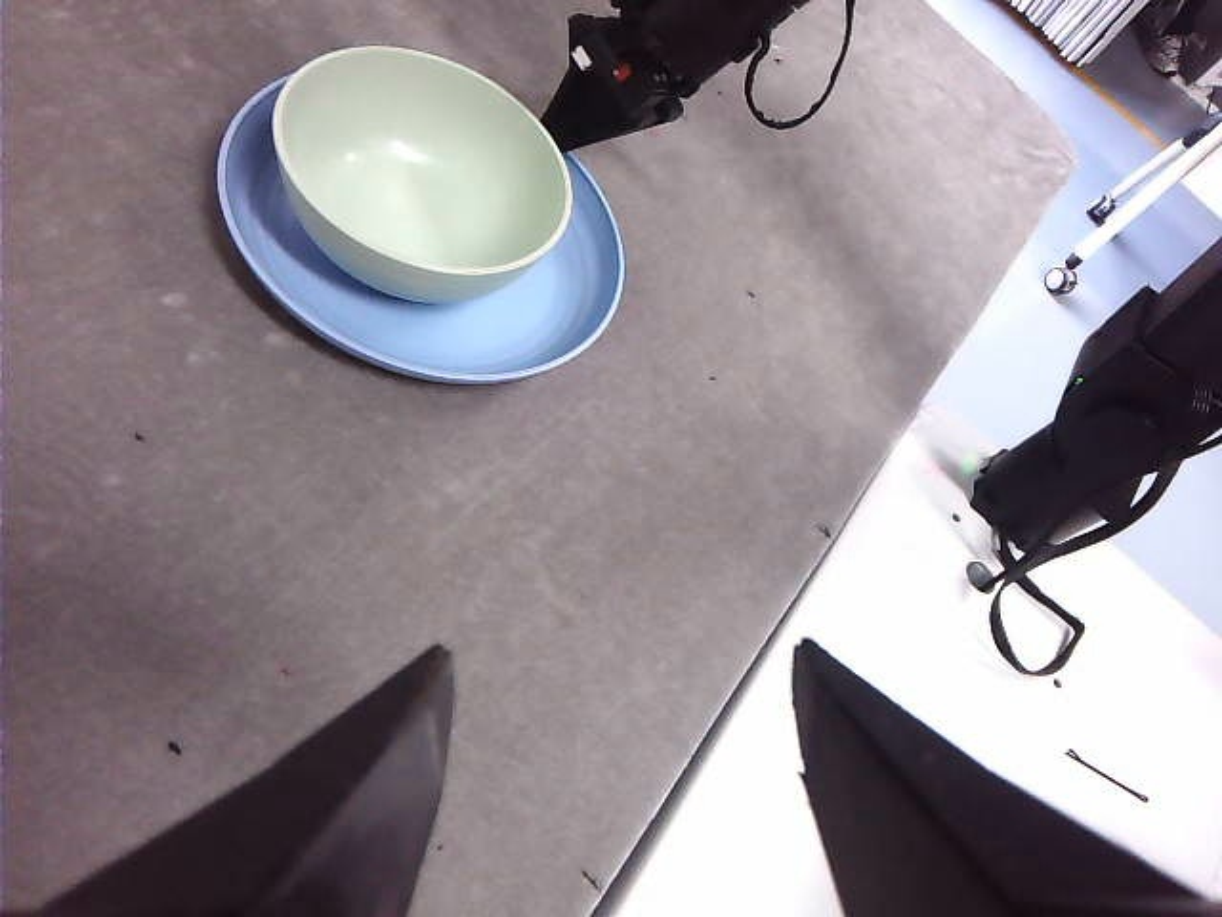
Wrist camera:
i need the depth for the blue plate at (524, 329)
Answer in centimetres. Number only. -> 45.1
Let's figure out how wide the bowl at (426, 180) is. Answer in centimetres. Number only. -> 13.5
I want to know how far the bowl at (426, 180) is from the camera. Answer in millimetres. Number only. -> 469
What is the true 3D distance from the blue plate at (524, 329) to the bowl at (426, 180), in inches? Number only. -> 4.0
